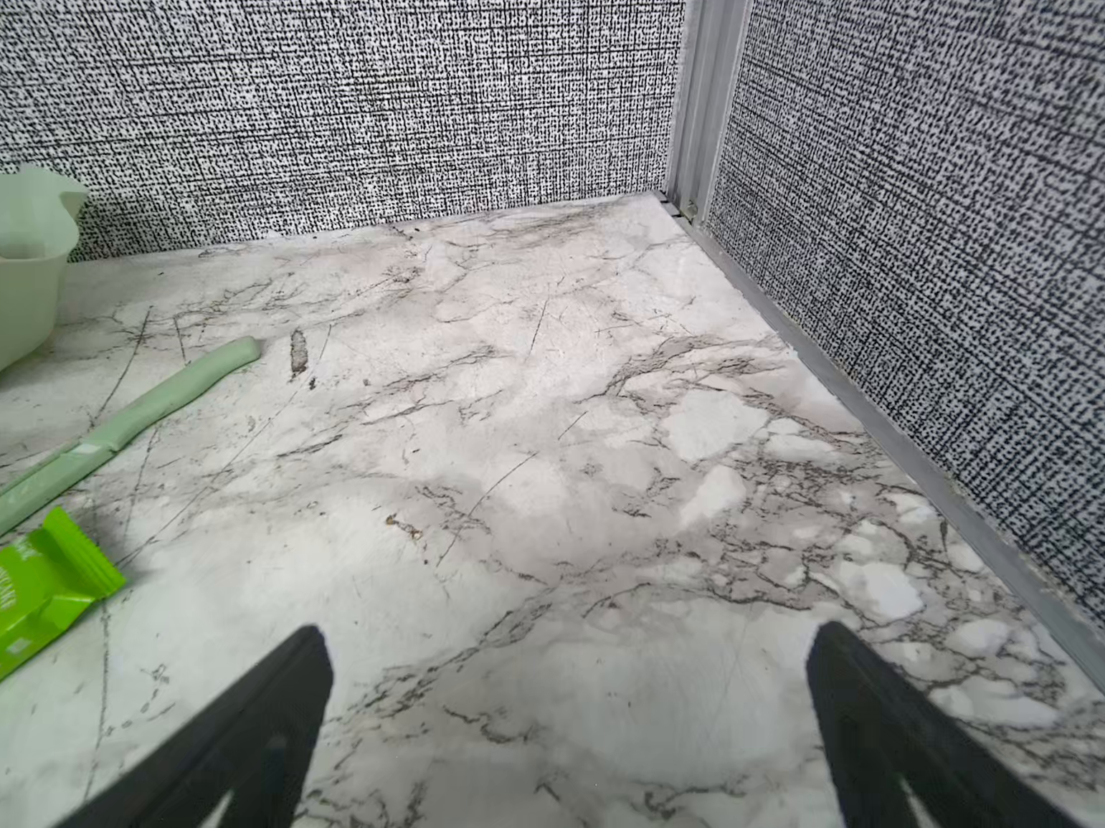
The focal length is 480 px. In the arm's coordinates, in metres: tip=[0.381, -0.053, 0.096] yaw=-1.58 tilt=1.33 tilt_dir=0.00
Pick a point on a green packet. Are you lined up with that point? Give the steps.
Green packet: pixel (16, 623)
Spot straight below the gripper: (569, 779)
Offset right in the picture ~ -0.187 m
Offset up in the picture ~ 0.033 m
Picture right, in the arm's axes = (cos(yaw), sin(yaw)) = (cos(-1.58), sin(-1.58)) = (-0.009, -1.000)
Picture up, in the arm's axes = (-sin(yaw), cos(yaw)) = (1.000, -0.009)
Move = offset right * picture right + offset up * picture up = -0.187 * (-0.009, -1.000) + 0.033 * (1.000, -0.009) = (0.035, 0.187) m
Target = tip + move = (0.381, -0.053) + (0.035, 0.187) = (0.416, 0.134) m
Length of the move = sqrt(0.035**2 + 0.187**2) = 0.190 m
Lined up (within 0.02 m)? 0.190 >= 0.02, so no
